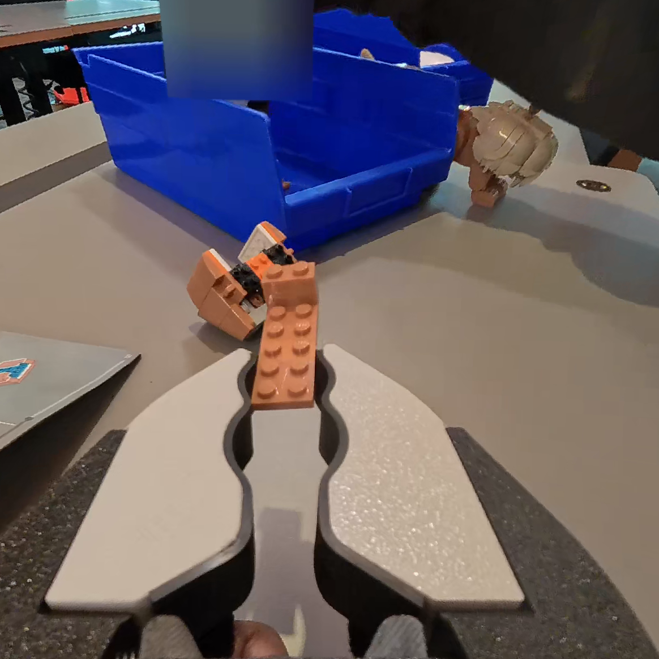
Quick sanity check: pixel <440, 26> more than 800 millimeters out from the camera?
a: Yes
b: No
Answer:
b
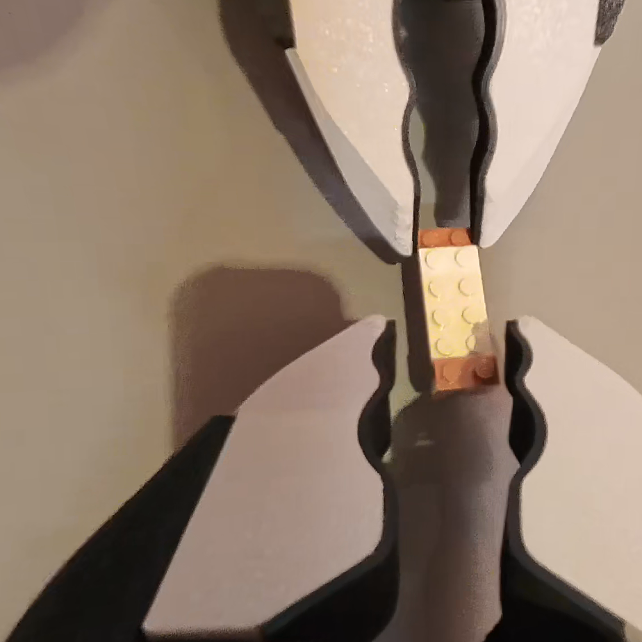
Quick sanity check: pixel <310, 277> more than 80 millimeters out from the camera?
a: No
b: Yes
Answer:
b
